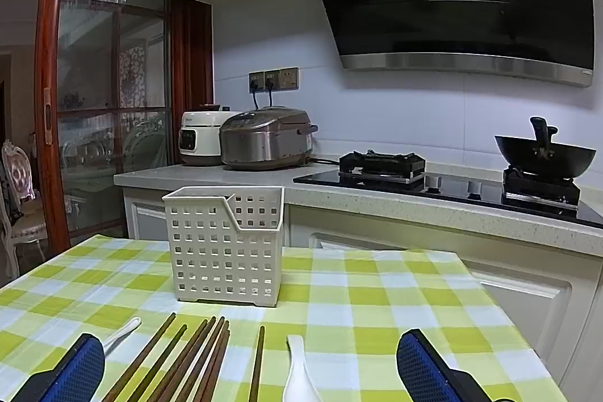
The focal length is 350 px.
In camera-relative terms, what left/right, up/down and forward/back movement carries the wok at 544,158 to the position of the white perforated utensil basket at 225,233? Give it in centimetres. Left by 70 cm, then down by 17 cm, then back by 14 cm.
Would the robot find the white perforated utensil basket at 225,233 narrow enough for its fingers, which open to 27 cm? Yes.
